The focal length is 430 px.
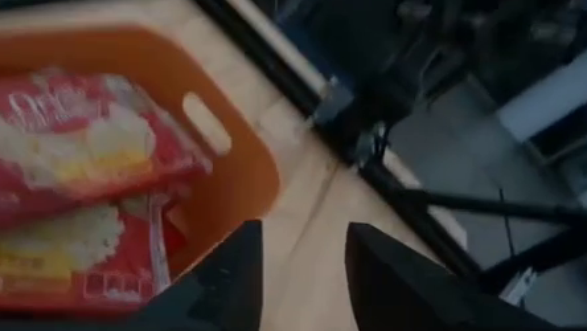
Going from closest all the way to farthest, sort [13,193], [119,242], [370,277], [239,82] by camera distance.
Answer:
1. [370,277]
2. [13,193]
3. [119,242]
4. [239,82]

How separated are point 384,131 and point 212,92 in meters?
0.413

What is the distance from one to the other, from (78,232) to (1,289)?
4.6 cm

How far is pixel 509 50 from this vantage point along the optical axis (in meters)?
0.440

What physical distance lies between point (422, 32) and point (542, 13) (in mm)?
113

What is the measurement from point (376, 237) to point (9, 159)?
0.642ft

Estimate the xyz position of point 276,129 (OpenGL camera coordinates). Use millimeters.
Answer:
(-26, 55, -648)

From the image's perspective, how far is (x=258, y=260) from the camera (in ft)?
0.282

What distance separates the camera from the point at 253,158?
371mm

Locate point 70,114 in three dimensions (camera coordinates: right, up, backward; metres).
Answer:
(-0.139, 0.032, -0.258)

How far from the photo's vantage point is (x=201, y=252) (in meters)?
0.392

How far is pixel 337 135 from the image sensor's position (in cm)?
72.8

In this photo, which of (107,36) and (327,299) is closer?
(107,36)

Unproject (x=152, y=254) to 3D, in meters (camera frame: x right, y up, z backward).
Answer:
(-0.086, -0.055, -0.256)

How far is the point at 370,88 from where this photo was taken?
66.9 centimetres

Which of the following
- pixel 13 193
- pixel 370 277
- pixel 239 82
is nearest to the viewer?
pixel 370 277

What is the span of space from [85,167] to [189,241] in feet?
0.556

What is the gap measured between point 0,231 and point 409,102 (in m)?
0.573

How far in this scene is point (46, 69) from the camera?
293 mm

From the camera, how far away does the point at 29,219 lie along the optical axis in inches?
8.11

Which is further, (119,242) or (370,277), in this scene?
(119,242)

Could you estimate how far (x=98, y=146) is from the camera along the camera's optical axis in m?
0.254

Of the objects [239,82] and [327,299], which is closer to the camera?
[327,299]
